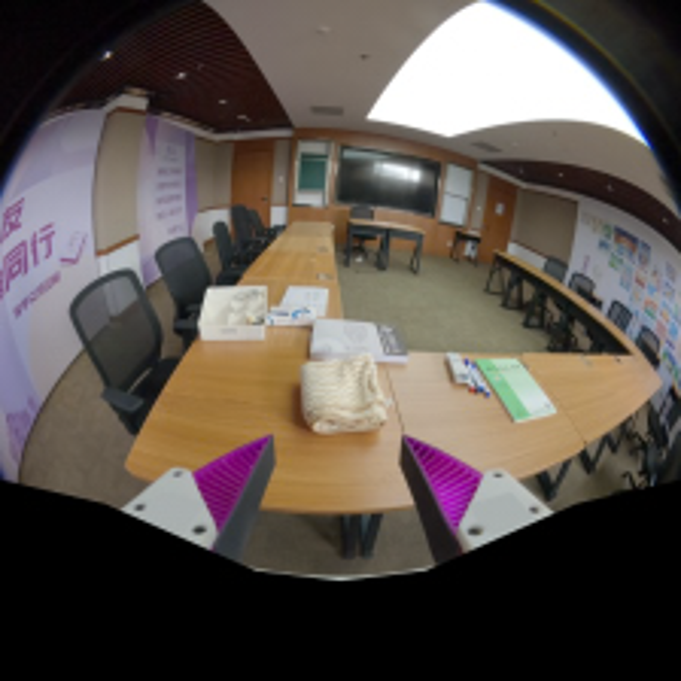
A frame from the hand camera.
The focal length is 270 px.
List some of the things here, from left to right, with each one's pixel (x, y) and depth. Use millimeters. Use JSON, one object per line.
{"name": "purple banner", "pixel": [168, 180], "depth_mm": 2724}
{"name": "black mesh chair", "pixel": [180, 262], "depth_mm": 1372}
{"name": "white box", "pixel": [226, 311], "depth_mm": 830}
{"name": "black mesh chair", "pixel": [235, 262], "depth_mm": 2267}
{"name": "black mesh chair", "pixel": [250, 244], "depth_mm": 2432}
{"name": "wooden door", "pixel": [253, 165], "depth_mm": 4604}
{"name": "black mesh chair", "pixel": [259, 229], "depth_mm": 3085}
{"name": "white book", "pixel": [296, 296], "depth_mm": 1086}
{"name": "white book", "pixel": [332, 338], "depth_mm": 796}
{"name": "cream knitted blanket", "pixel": [342, 396], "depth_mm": 557}
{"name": "black mesh chair", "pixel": [363, 211], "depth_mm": 4626}
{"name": "black television screen", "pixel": [366, 177], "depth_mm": 4842}
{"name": "wooden door", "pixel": [500, 211], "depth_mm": 5334}
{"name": "green booklet", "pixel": [512, 384], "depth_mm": 697}
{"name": "black mesh chair", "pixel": [554, 269], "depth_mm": 3324}

